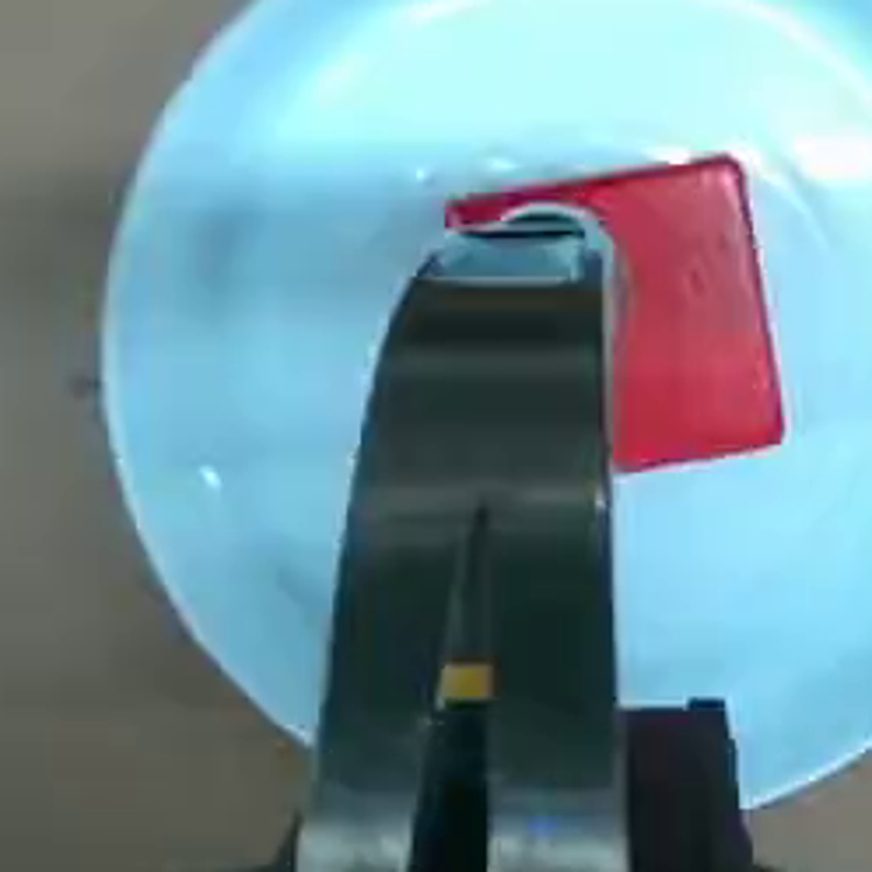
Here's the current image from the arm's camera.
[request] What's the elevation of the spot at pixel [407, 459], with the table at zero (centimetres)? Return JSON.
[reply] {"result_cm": 15.1}
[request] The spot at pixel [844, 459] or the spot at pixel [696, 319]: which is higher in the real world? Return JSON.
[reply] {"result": "spot at pixel [696, 319]"}
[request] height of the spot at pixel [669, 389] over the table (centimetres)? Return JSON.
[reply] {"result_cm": 5.2}
